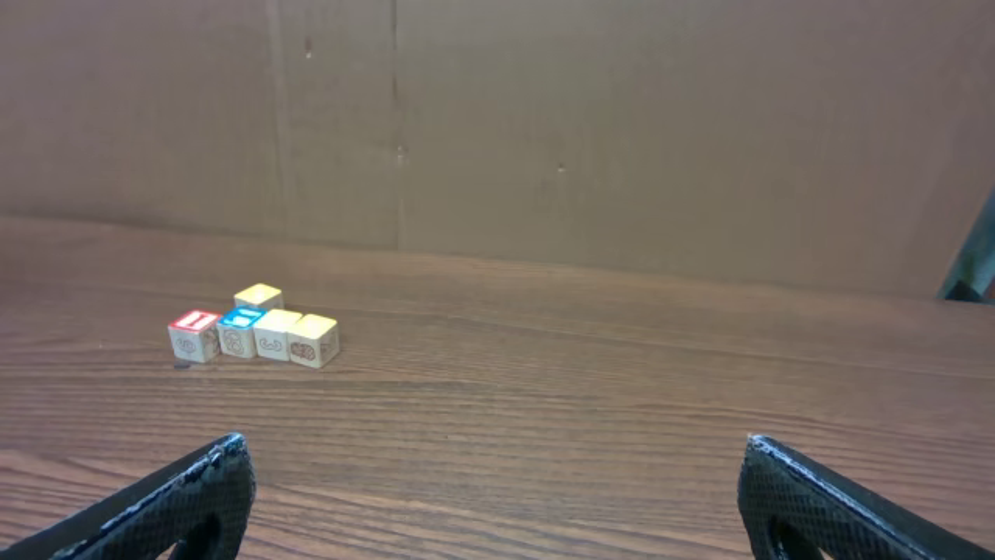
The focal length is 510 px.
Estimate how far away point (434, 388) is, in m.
0.401
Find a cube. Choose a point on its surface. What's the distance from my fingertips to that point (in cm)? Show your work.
Where the fingertips would meet: at (492, 463), depth ≈ 9.5 cm
Cube: at (313, 336), depth ≈ 40.4 cm
Forward = object depth - fingertip depth = 40.4 - 9.5 = 30.9 cm
Right of the fingertips ≈ -14.4 cm
Down from the fingertips ≈ 1.2 cm
Distance = √(forward² + right² + down²) = √(30.9² + (-14.4)² + 1.2²) = 34.1 cm
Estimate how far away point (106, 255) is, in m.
0.583
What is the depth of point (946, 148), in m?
0.539
